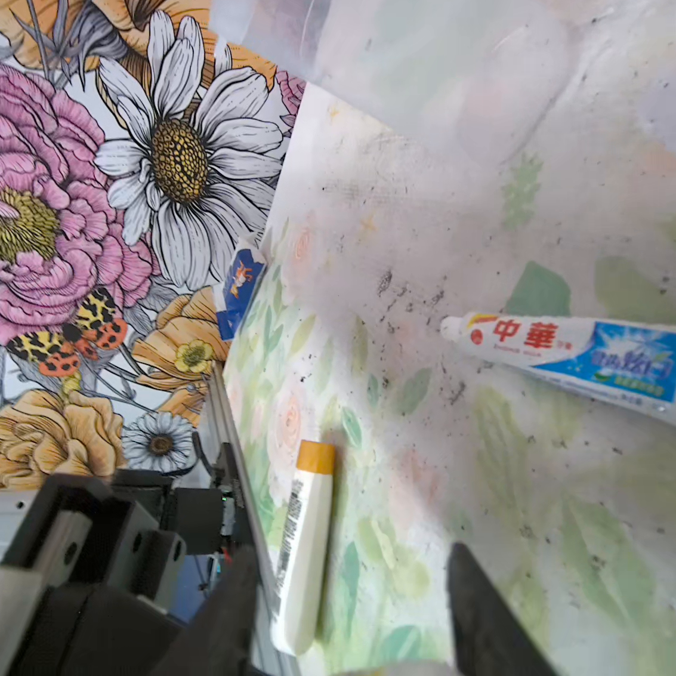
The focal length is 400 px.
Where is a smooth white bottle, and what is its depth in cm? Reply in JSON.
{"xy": [310, 500], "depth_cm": 27.4}
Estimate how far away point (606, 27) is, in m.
0.161
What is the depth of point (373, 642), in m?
0.217
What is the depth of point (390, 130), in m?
0.301
